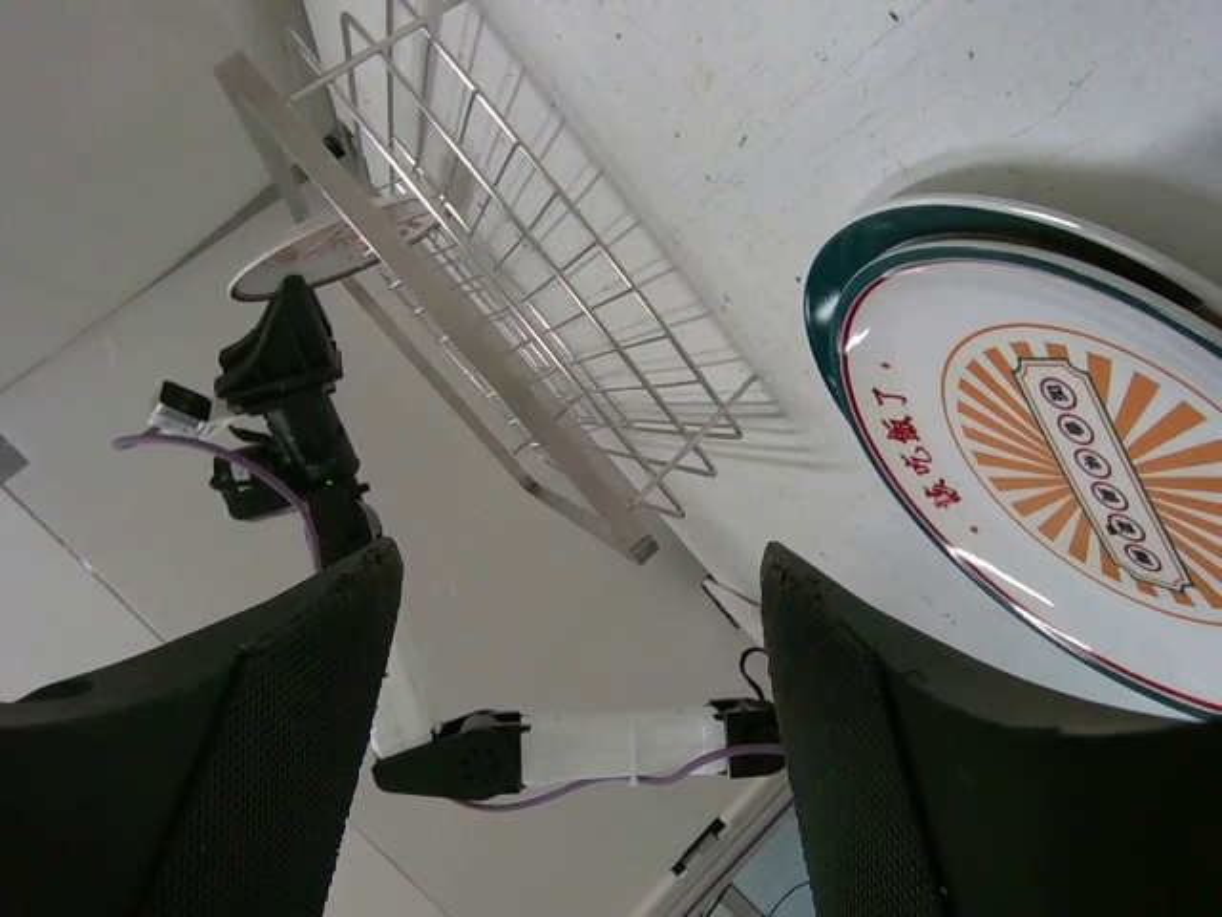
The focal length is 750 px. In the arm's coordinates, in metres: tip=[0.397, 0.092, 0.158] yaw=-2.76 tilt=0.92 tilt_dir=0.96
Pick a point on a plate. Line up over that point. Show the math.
Plate: at (1028, 396)
Going straight down, the gripper lands at: (1050, 138)
Offset right in the picture ≈ 0.047 m (as if seen from straight overhead; perspective puts the point's pixel left of the landing spot)
Offset up in the picture ≈ -0.063 m
Picture right, in the arm's axes = (cos(yaw), sin(yaw)) = (cos(-2.76), sin(-2.76)) = (-0.928, -0.372)
Picture up, in the arm's axes = (-sin(yaw), cos(yaw)) = (0.372, -0.928)
Move = offset right · picture right + offset up · picture up = 0.047 · (-0.928, -0.372) + (-0.063) · (0.372, -0.928) = (-0.067, 0.041) m
New position = tip + move = (0.397, 0.092) + (-0.067, 0.041) = (0.330, 0.133) m
Distance to move = √((-0.067)² + 0.041²) = 0.079 m
Already lined up (within 0.02 m)? 0.079 ≥ 0.02, so no
